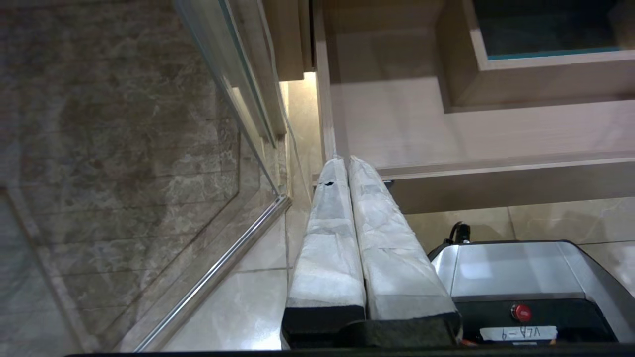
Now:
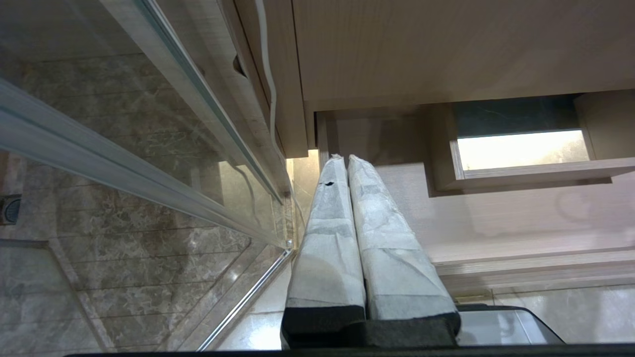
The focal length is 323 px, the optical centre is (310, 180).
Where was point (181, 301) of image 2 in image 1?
[156, 256]
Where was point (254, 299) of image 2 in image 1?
[241, 253]
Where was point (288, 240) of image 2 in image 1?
[282, 185]
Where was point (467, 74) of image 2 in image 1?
out of view
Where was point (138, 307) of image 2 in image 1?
[106, 263]
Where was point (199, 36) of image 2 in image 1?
out of view
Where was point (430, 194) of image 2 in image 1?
[446, 110]
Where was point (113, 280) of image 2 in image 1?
[80, 234]
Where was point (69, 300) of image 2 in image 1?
[27, 256]
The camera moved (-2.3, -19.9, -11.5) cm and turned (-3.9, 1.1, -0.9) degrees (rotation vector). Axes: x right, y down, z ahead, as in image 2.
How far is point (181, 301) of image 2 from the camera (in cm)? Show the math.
In image 1: (156, 256)
Lens distortion: small
With the camera's turn undone = (156, 256) rotated by (3.9, -1.1, 0.9) degrees = (149, 231)
Parallax in y = 231 - 301 = -70 px
Pixels from centre = 231 - 180 = 51 px
Depth = (focal length * move down - pixels from centre * move ahead) / parallax = (323 * (-19.9) - 51 * (-11.5)) / (-70) = (-6427.7 - (-586.5)) / (-70) = -5841.2 / (-70) = 83.4 cm
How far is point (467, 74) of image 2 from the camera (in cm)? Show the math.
In image 1: out of view, so can't triangulate
Depth: about 47.5 cm
